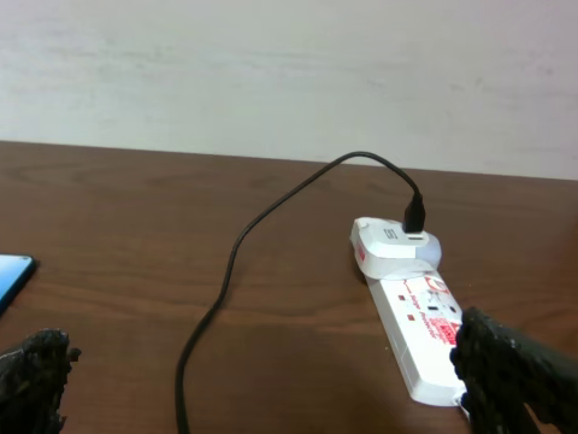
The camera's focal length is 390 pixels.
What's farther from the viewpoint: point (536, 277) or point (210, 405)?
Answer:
point (536, 277)
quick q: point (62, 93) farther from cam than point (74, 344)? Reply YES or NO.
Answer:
YES
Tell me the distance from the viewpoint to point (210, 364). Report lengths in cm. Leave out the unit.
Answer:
28.0
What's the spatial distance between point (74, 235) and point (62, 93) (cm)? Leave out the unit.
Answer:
27.5
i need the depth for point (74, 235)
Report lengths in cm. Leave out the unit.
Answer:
39.0
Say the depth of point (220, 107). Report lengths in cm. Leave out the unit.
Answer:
57.6
